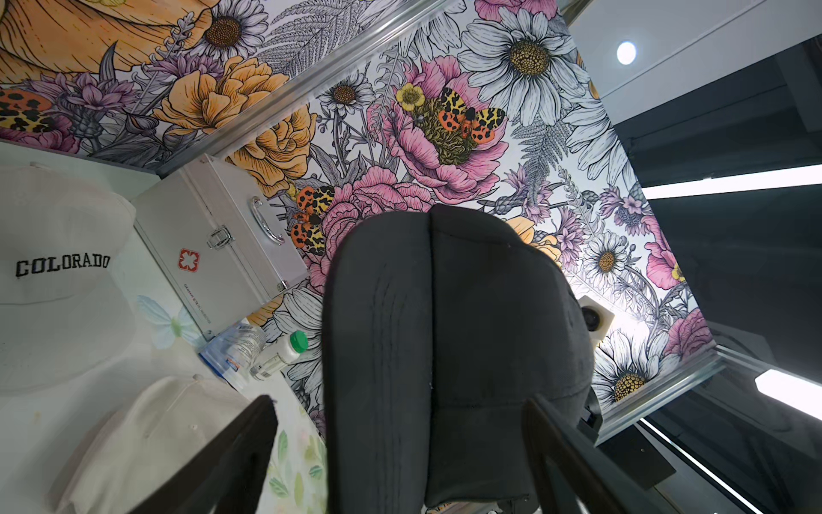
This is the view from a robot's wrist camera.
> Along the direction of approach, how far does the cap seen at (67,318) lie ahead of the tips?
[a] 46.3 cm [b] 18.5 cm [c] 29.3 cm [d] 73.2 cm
b
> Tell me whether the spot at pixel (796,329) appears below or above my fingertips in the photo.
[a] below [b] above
b
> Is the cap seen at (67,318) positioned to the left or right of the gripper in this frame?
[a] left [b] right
a
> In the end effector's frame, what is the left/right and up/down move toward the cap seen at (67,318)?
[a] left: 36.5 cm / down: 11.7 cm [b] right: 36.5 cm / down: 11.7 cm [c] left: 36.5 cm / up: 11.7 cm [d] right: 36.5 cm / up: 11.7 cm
a
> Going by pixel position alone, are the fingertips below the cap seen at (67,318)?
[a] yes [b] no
a
